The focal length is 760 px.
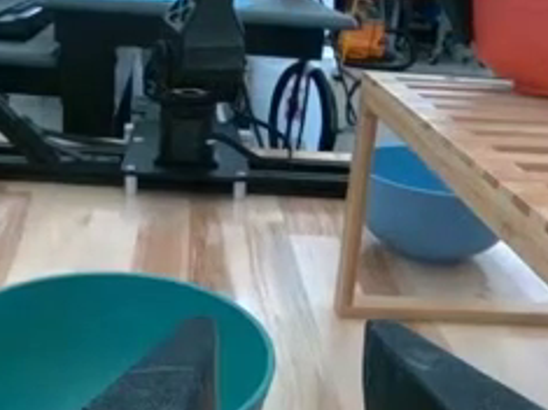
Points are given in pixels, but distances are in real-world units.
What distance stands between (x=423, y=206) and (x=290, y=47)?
1.899 ft

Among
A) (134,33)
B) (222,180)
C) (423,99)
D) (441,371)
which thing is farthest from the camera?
(134,33)

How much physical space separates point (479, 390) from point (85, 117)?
3.512ft

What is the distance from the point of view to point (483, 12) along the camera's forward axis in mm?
399

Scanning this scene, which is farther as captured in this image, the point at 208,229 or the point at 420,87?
the point at 208,229

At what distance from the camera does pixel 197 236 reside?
643 mm

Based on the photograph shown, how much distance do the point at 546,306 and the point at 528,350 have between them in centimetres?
7.0

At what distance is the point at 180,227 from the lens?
2.173ft

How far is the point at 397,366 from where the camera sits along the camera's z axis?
0.087 metres

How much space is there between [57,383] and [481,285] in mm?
363

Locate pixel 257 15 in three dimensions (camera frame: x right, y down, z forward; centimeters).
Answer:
(-2.5, -26.7, 107.2)

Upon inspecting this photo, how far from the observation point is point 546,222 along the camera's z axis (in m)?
0.238

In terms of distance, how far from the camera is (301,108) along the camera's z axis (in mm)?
1447

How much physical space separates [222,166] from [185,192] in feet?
0.152

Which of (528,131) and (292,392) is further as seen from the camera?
(292,392)

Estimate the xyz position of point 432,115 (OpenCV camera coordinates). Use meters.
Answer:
(0.075, -0.043, 0.369)

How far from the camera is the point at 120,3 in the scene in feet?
3.418

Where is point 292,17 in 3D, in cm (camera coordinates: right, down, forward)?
(2.4, -26.6, 108.4)

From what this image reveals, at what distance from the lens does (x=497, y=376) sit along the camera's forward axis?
47.9cm

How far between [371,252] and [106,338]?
0.318 m

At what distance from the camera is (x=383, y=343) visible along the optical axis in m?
0.094

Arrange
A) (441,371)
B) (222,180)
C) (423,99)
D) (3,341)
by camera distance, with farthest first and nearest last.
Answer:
(222,180)
(423,99)
(3,341)
(441,371)

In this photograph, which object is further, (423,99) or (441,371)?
(423,99)
